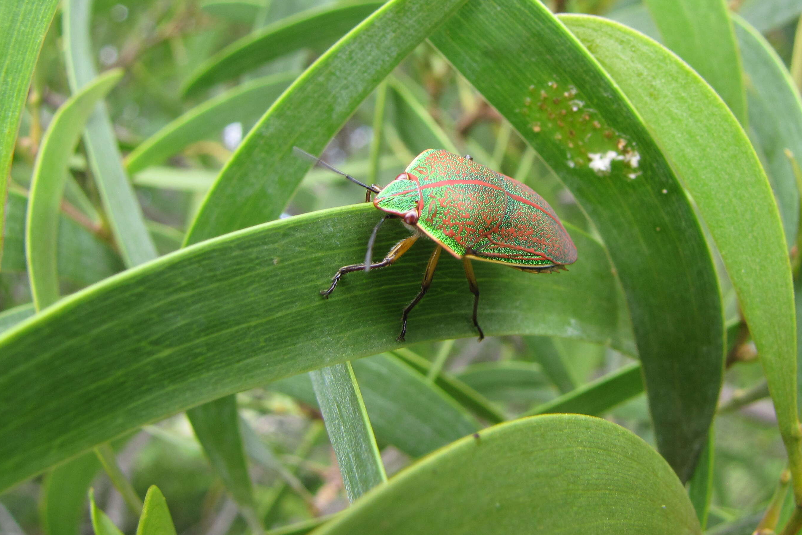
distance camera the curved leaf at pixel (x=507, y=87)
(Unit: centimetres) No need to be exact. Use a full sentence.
The camera sees the curved leaf at pixel (x=507, y=87) at a depth of 6 cm.
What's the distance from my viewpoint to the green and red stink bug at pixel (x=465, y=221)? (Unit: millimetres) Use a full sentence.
The z-distance from the camera to the green and red stink bug at pixel (x=465, y=221) is 66 mm.
